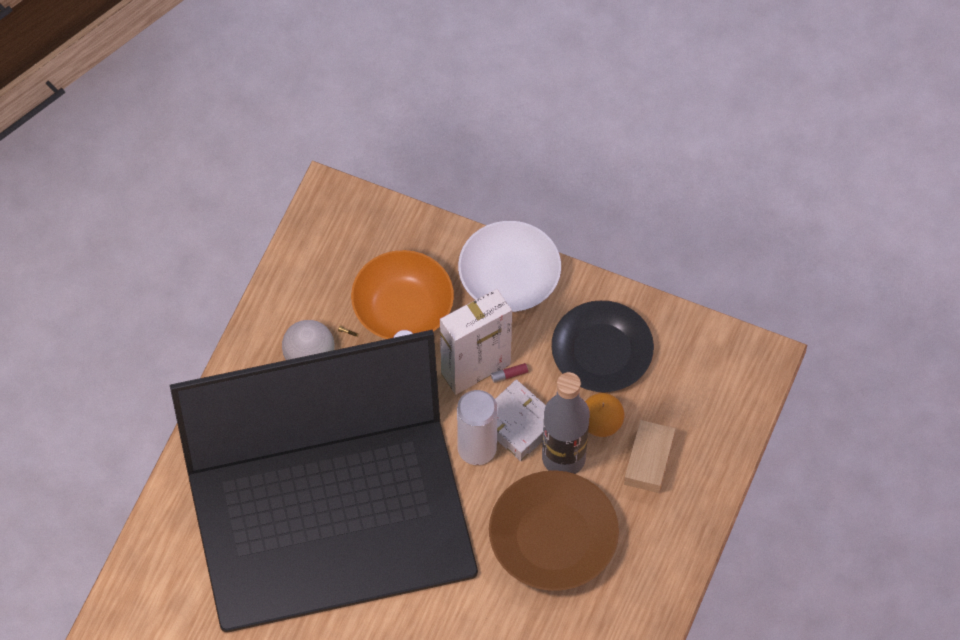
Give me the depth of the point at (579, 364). 4.23 m.
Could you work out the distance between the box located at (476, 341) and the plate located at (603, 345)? 0.22 m.
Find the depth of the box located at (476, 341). 4.10 m.
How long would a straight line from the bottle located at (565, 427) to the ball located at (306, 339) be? 0.39 m.
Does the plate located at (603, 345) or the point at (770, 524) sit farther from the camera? The point at (770, 524).
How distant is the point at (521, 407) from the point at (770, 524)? 0.89 m.
